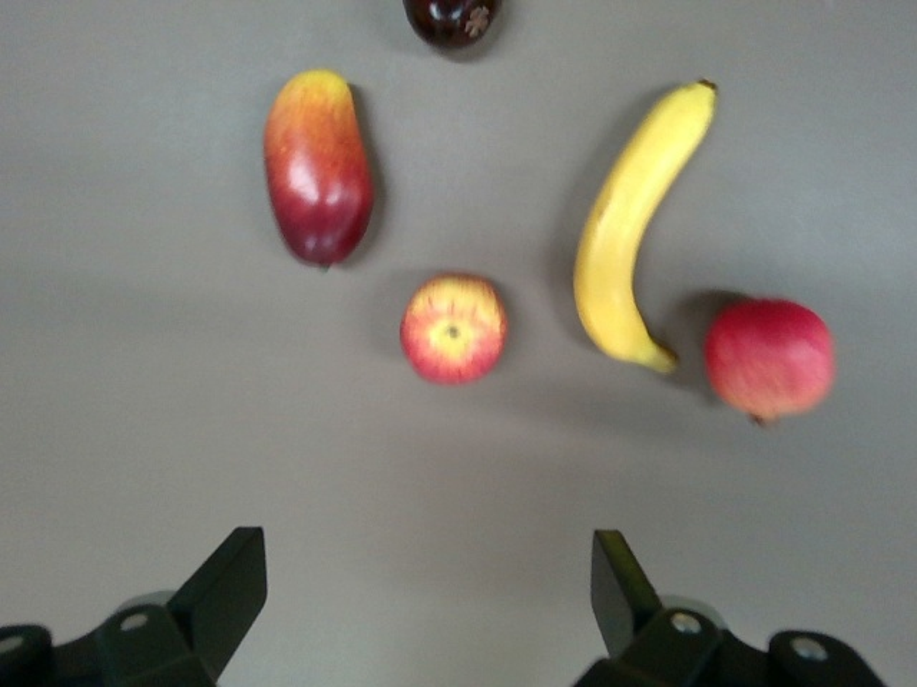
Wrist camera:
1. Check whether the banana at (629, 231) lies right of the TCP.
(A) No
(B) Yes
B
2. How far away along the pointing direction is the apple at (454, 329) from the gripper fingertips?
(A) 12.9in
(B) 7.6in
(C) 22.0in
(D) 4.5in
B
3. What distance separates the banana at (629, 231) from the camera?
(A) 13.9in
(B) 20.2in
(C) 29.2in
(D) 42.4in
A
